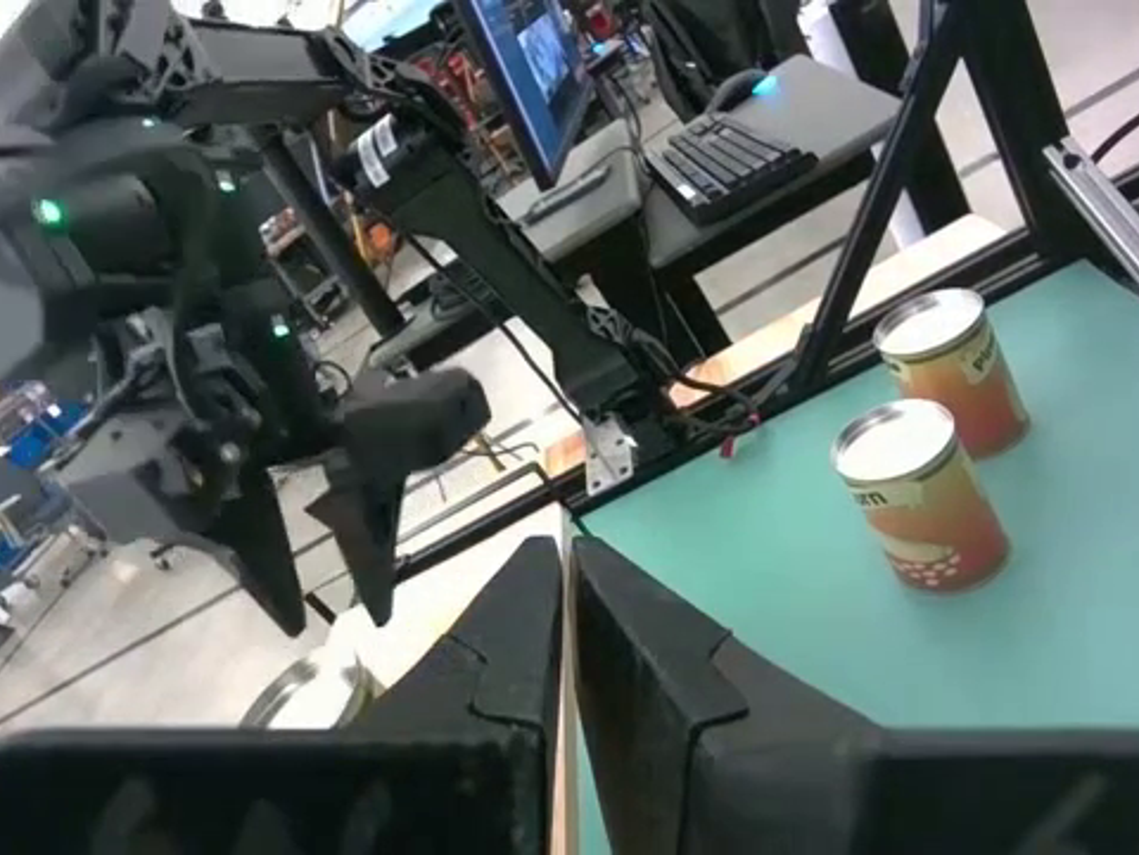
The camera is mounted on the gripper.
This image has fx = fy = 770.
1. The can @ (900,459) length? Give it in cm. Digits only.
11.6
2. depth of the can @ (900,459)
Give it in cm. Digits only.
42.5
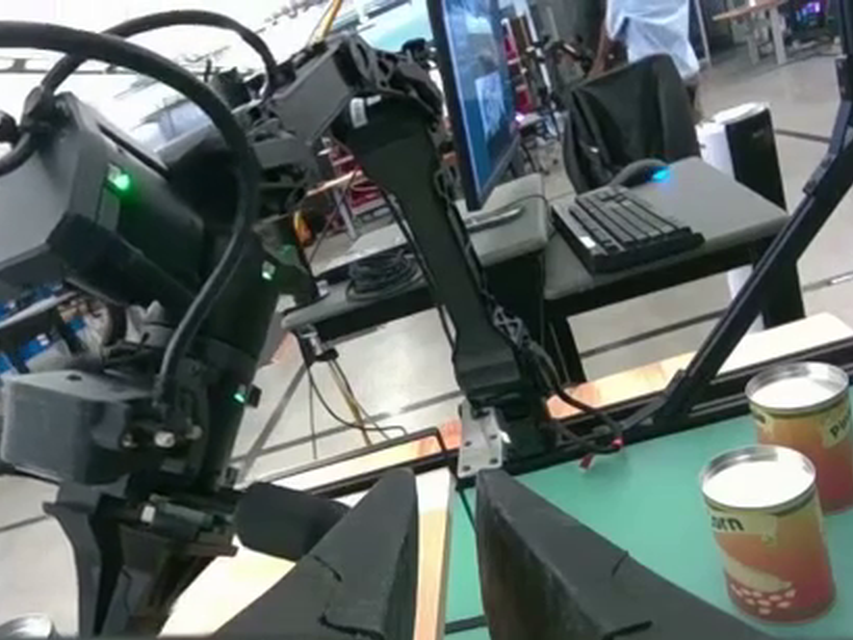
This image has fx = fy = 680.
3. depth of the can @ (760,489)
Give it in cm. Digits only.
42.3
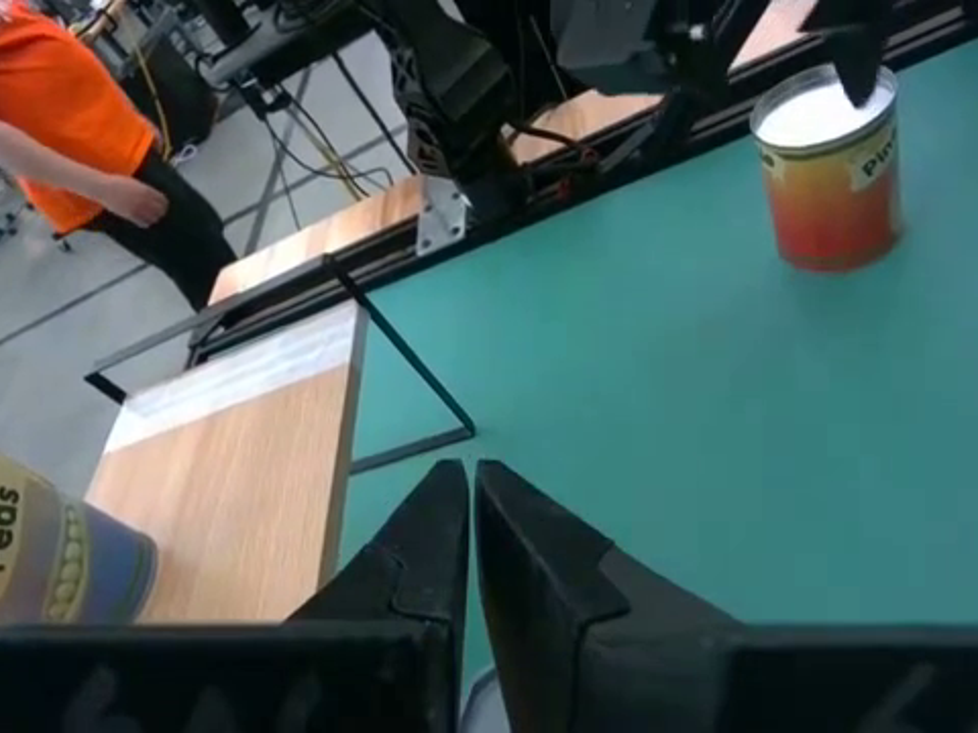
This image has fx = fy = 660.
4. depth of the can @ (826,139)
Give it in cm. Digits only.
33.7
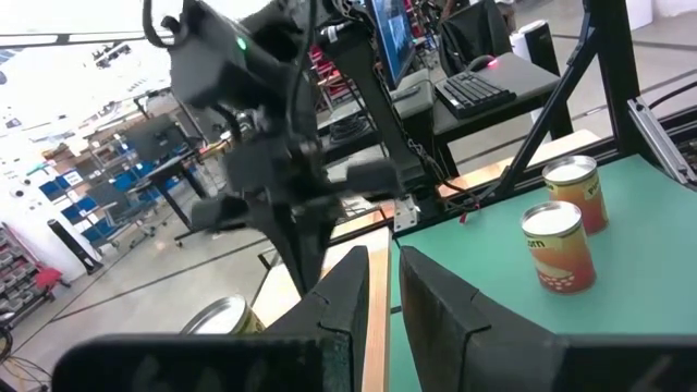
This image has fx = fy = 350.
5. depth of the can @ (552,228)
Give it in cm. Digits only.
41.6
